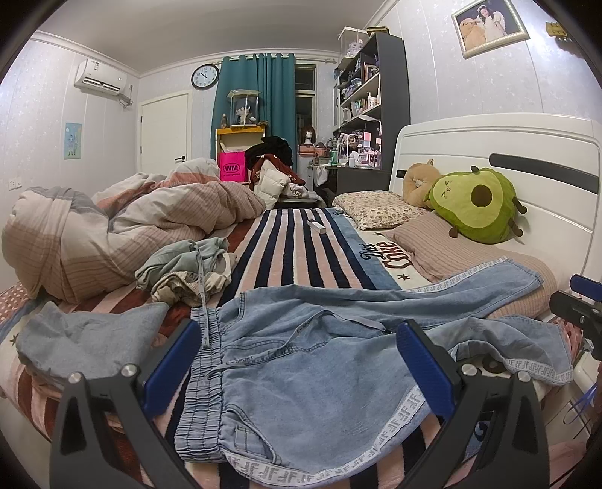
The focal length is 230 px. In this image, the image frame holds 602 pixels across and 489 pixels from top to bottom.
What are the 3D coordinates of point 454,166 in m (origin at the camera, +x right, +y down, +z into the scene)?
(0.765, -0.429, 0.885)

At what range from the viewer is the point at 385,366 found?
27.3 cm

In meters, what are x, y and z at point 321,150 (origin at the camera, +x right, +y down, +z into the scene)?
(0.305, -1.357, 2.804)

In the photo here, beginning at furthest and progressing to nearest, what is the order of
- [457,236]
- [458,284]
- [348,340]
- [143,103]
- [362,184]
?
[143,103] → [362,184] → [457,236] → [458,284] → [348,340]

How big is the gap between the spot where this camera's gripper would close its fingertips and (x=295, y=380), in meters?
0.200

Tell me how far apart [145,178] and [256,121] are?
227.3 centimetres

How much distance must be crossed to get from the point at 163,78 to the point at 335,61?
254.5cm

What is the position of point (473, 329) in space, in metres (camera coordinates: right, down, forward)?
(0.284, 0.123, 0.280)

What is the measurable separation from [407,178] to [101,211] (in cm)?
142.8

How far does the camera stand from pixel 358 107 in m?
2.001

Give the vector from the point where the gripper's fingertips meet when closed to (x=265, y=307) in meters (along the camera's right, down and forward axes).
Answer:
(-0.063, 0.067, 0.297)

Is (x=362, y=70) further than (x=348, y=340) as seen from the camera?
Yes

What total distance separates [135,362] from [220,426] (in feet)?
0.414

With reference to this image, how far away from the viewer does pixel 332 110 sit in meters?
2.724

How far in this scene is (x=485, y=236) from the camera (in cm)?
57.4

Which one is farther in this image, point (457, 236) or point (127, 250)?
point (457, 236)

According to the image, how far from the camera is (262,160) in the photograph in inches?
81.01

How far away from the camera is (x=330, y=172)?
1795mm

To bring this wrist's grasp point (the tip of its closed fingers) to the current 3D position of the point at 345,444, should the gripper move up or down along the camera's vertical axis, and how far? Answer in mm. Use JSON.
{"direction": "down", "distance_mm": 172}

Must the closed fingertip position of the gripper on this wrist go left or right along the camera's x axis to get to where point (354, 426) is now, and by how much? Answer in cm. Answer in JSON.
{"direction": "right", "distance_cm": 6.4}

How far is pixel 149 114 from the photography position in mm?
2430

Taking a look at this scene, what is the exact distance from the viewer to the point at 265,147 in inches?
82.84

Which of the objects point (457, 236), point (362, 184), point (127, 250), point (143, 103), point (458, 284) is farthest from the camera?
point (143, 103)

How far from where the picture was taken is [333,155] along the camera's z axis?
5.594 feet

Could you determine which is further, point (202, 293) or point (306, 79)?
point (306, 79)

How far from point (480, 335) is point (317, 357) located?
0.272 meters

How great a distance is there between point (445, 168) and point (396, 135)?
0.673m
